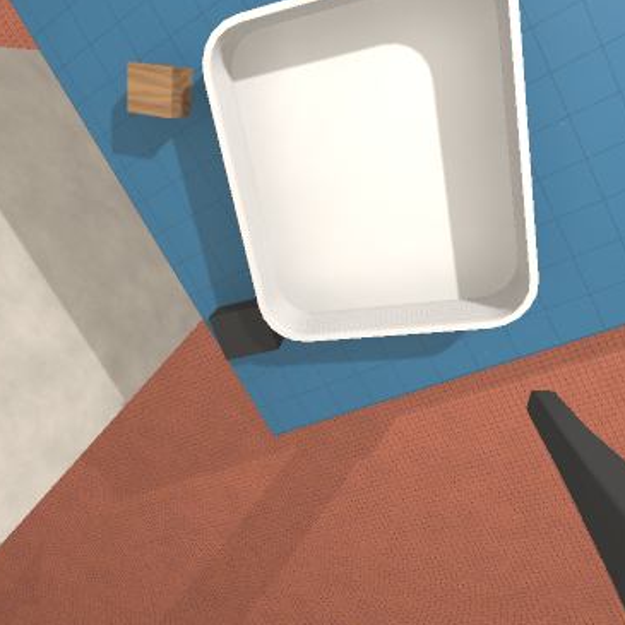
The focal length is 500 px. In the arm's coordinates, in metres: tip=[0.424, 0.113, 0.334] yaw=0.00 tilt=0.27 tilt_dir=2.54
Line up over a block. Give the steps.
Block: pixel (244, 329)
Spot straight below the gripper: (363, 177)
Gap right in the picture ≈ -0.081 m
Gap up in the picture ≈ -0.109 m
Picture right, in the arm's axes = (cos(yaw), sin(yaw)) = (cos(0.00), sin(0.00)) = (1.000, 0.000)
Picture up, in the arm's axes = (-sin(yaw), cos(yaw)) = (0.000, 1.000)
Move = gap right · picture right + gap up · picture up = -0.081 · (1.000, 0.000) + (-0.109) · (0.000, 1.000) = (-0.081, -0.109) m
Target = tip + move = (0.424, 0.113) + (-0.081, -0.109) = (0.343, 0.004) m
Distance to move = √((-0.081)² + (-0.109)²) = 0.136 m
Lined up already (within 0.02 m)? 0.136 ≥ 0.02, so no
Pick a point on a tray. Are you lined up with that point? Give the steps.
Tray: pixel (382, 151)
Spot straight below the gripper: (363, 177)
Gap right in the picture ≈ 0.011 m
Gap up in the picture ≈ 0.016 m
Picture right, in the arm's axes = (cos(yaw), sin(yaw)) = (cos(0.00), sin(0.00)) = (1.000, 0.000)
Picture up, in the arm's axes = (-sin(yaw), cos(yaw)) = (0.000, 1.000)
Move = gap right · picture right + gap up · picture up = 0.011 · (1.000, 0.000) + 0.016 · (0.000, 1.000) = (0.011, 0.016) m
Target = tip + move = (0.424, 0.113) + (0.011, 0.016) = (0.435, 0.129) m
Distance to move = √(0.011² + 0.016²) = 0.019 m
Lined up (within 0.02 m)? 0.019 < 0.02, so yes
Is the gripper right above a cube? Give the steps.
Cube: pixel (160, 89)
Spot straight below the gripper: (363, 177)
Gap right in the picture ≈ -0.124 m
Gap up in the picture ≈ 0.056 m
Picture right, in the arm's axes = (cos(yaw), sin(yaw)) = (cos(0.00), sin(0.00)) = (1.000, 0.000)
Picture up, in the arm's axes = (-sin(yaw), cos(yaw)) = (0.000, 1.000)
Move = gap right · picture right + gap up · picture up = -0.124 · (1.000, 0.000) + 0.056 · (0.000, 1.000) = (-0.124, 0.056) m
Target = tip + move = (0.424, 0.113) + (-0.124, 0.056) = (0.300, 0.169) m
Distance to move = √((-0.124)² + 0.056²) = 0.136 m
Lined up (within 0.02 m)? 0.136 ≥ 0.02, so no
